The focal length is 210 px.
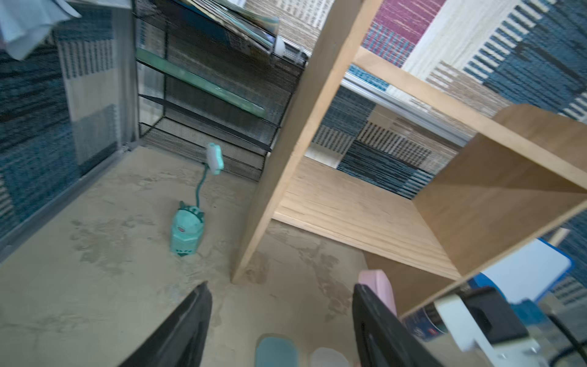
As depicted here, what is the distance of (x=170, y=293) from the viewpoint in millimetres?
364

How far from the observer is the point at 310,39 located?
500 millimetres

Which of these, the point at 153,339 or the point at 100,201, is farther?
the point at 100,201

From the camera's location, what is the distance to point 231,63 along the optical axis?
1.702ft

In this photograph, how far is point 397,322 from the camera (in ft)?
0.233

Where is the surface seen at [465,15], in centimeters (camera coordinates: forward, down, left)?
(46.0, -34.2, -41.0)

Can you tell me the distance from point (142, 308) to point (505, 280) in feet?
2.798

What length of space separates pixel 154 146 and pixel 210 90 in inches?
13.02

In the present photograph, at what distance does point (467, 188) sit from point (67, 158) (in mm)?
852

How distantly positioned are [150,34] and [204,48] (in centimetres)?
12.9

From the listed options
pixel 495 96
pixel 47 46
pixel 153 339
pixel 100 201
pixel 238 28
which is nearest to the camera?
pixel 153 339

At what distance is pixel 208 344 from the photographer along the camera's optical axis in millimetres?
333

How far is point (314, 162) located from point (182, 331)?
417 mm

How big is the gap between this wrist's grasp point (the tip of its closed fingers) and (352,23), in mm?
207

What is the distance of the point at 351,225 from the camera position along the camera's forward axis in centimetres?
34.9

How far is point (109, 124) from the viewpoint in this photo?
55.4cm

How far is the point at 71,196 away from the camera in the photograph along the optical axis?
0.423 meters

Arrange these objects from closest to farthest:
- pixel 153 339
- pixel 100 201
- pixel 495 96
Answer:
pixel 153 339, pixel 100 201, pixel 495 96

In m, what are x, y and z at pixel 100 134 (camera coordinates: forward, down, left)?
(0.531, -0.107, 0.475)

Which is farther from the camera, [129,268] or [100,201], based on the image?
[100,201]

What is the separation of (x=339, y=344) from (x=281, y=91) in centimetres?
55.9

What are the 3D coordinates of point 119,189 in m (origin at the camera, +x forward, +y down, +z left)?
(0.473, 0.025, 0.379)

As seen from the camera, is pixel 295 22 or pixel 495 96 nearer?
pixel 295 22

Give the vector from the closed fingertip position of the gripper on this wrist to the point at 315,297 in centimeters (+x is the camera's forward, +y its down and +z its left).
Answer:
(37.5, 20.5, -7.2)

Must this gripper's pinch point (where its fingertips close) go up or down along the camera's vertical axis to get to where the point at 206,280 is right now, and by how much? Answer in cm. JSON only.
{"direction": "down", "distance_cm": 13.7}

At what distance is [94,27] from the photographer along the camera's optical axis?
0.418m

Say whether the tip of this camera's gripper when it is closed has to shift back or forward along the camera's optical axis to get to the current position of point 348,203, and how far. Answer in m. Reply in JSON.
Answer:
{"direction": "forward", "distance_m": 0.309}
